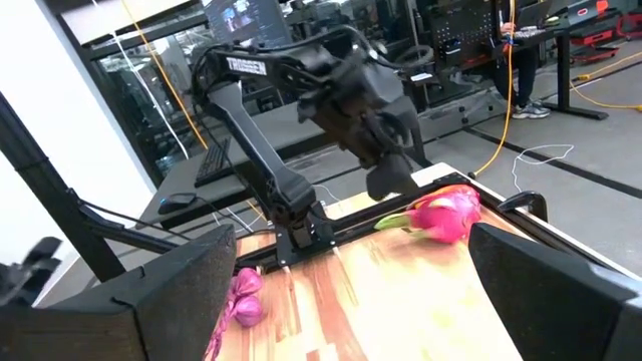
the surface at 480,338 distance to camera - 41.0 cm
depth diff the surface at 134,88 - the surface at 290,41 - 245.9 cm
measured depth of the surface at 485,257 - 9.8 cm
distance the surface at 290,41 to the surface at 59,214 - 70.0 cm
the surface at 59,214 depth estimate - 54.0 cm
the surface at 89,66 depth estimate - 314.6 cm
